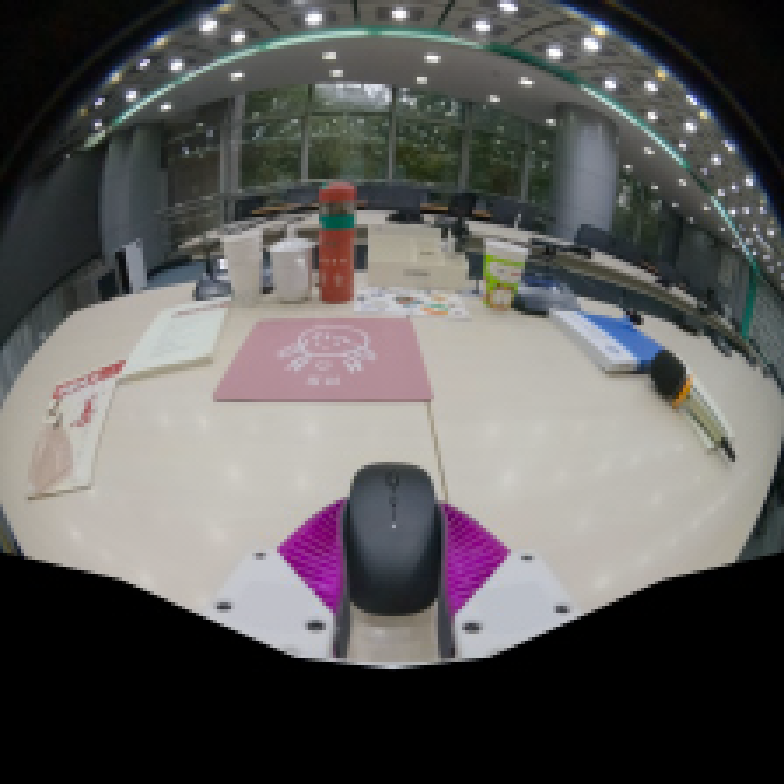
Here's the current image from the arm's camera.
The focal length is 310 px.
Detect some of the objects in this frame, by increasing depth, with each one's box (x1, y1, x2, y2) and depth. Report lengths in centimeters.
- pink mouse pad: [214, 318, 430, 402]; 39.1 cm
- white notebook: [122, 298, 231, 378]; 42.4 cm
- red thermos bottle: [318, 182, 357, 304]; 43.2 cm
- white paper cup: [220, 231, 262, 308]; 46.0 cm
- blue and white box: [550, 312, 662, 374]; 47.1 cm
- white lidded mug: [270, 224, 315, 304]; 47.9 cm
- sticker sheet: [354, 287, 469, 318]; 57.0 cm

